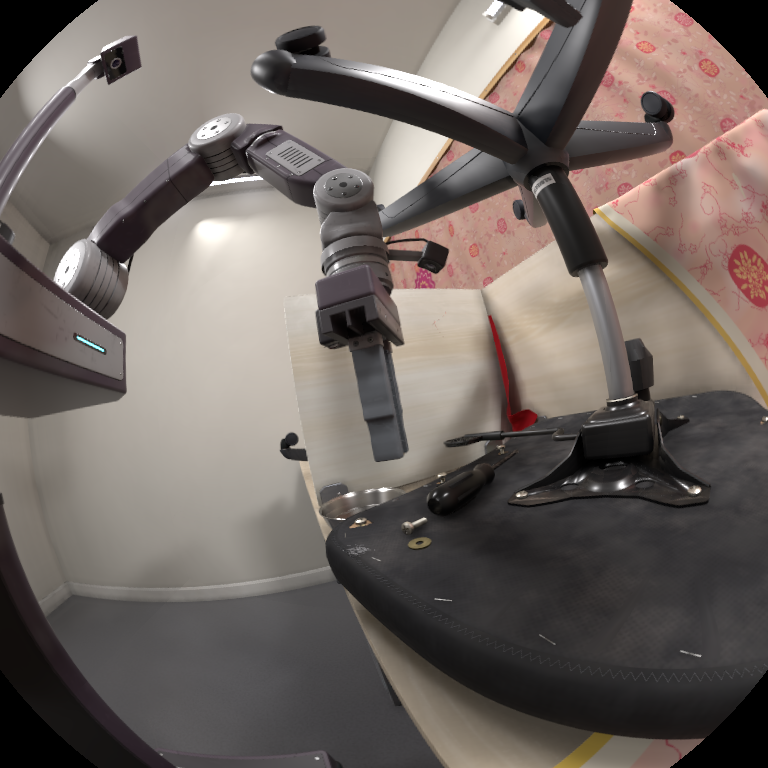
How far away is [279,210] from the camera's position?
5.302ft

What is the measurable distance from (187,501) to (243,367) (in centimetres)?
81.1

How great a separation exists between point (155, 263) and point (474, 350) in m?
1.889

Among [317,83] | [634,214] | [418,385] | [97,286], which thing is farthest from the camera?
[418,385]

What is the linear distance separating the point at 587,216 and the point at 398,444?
0.308 m

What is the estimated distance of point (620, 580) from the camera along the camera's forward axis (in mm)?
83

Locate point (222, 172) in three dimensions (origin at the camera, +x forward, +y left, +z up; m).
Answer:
(0.298, 0.239, 0.313)

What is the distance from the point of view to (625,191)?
0.384 metres

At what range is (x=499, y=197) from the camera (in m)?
0.761

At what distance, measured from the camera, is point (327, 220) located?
0.248 metres

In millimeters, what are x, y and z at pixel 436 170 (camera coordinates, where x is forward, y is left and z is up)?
(1026, -234, 950)

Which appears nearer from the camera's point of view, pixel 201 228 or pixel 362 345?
pixel 362 345

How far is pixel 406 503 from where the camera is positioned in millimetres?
302

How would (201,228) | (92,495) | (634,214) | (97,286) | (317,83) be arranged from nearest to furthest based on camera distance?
(317,83), (97,286), (634,214), (92,495), (201,228)

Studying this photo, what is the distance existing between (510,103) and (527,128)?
75.7cm

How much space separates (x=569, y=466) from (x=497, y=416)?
1.745ft

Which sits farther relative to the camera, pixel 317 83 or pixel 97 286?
pixel 97 286

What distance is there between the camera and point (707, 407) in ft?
0.739

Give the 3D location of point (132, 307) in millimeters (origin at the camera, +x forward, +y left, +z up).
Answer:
(1227, 1514, 461)

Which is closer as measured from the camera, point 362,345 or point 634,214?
point 362,345

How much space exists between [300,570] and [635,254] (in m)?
1.886

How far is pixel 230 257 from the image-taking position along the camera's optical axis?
4.836ft

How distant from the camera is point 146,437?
1.184 meters
